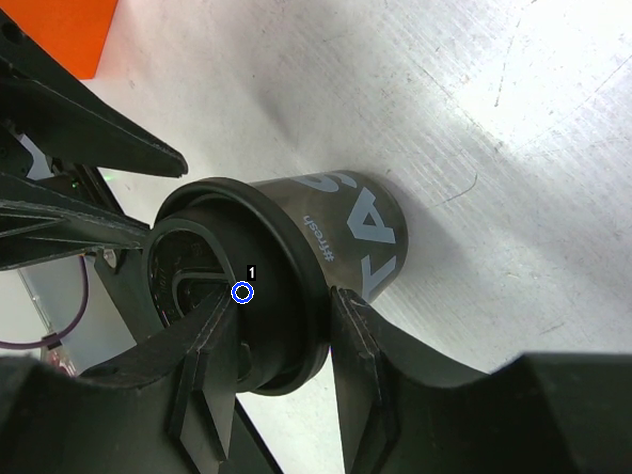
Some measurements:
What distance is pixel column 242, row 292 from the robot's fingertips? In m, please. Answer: 0.025
